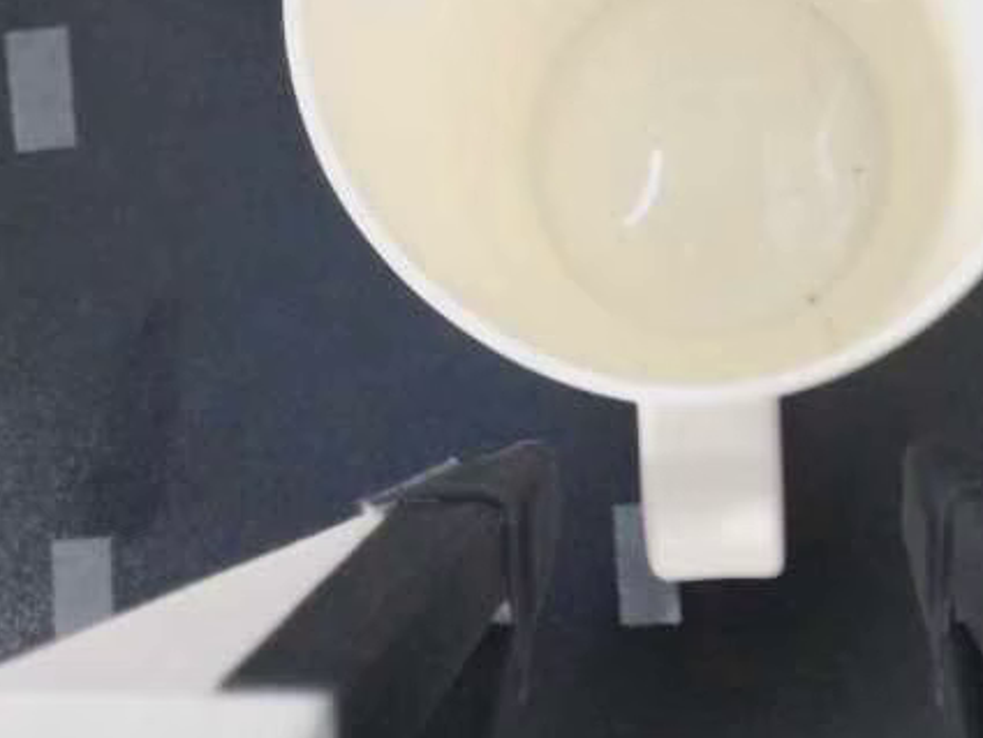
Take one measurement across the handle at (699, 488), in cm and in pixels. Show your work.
True size ≈ 1.6 cm
Edges: (642, 491), (783, 486)
Apparent size = √((783 − 642)² + (491 − 486)²) = 141 px
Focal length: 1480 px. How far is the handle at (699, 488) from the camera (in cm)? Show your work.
Distance = focal length × true size ÷ apparent size = 1480 × 1.6 ÷ 141 = 16.8 cm
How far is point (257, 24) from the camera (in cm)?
23.0
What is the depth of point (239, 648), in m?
0.07
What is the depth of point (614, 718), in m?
0.23
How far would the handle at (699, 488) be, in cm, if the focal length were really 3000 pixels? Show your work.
Distance = focal length × true size ÷ apparent size = 3000 × 1.6 ÷ 141 = 34.0 cm
